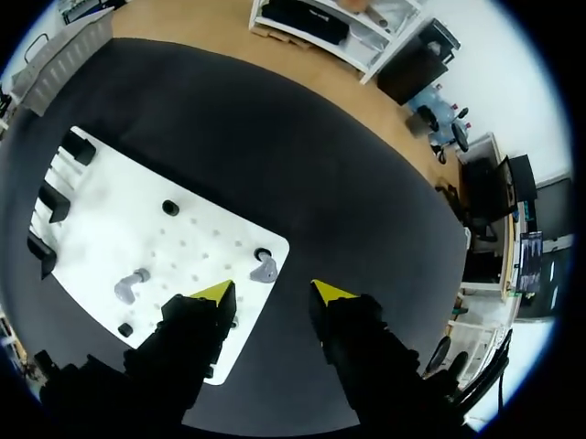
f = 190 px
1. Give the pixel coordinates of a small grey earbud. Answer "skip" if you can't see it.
column 264, row 270
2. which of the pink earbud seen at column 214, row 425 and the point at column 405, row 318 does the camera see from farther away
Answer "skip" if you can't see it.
skip
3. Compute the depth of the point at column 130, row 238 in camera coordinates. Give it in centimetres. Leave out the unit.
12.5
